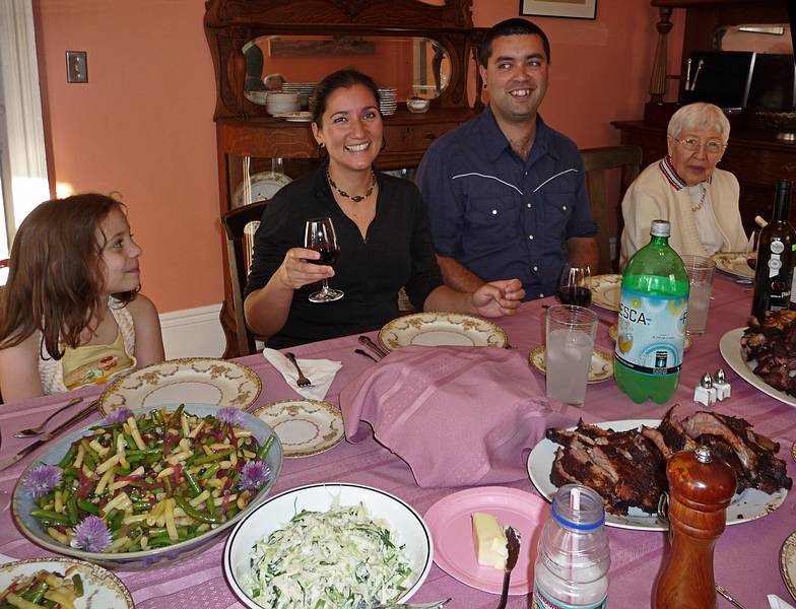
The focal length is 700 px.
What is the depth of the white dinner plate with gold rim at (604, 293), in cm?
187.2
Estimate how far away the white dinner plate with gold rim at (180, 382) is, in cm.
135.4
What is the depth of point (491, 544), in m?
0.877
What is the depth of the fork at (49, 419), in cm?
117.9
